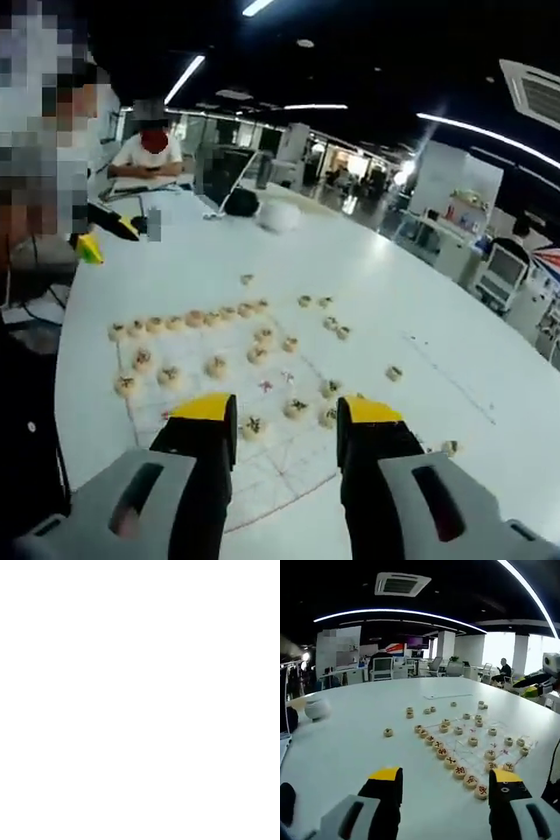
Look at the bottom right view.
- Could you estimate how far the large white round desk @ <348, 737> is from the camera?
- About 12.3 inches.
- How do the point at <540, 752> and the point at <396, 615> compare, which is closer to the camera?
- The point at <540, 752>.
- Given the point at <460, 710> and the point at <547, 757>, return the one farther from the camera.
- The point at <460, 710>.
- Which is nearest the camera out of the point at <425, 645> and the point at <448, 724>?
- The point at <448, 724>.
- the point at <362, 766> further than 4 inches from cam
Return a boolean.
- True
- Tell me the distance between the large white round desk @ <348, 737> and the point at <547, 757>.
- About 22.0 inches.
